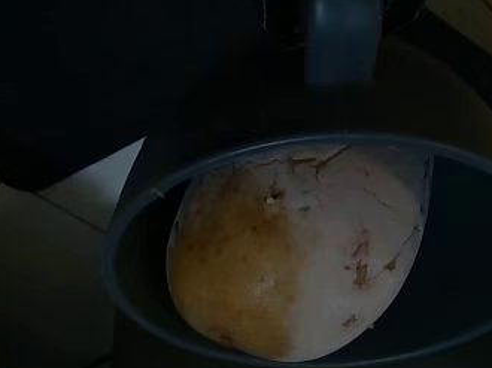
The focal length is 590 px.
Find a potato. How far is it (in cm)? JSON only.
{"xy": [295, 242], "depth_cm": 11.1}
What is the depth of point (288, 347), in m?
0.125
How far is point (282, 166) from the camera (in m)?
0.111
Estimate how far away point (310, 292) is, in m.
0.115
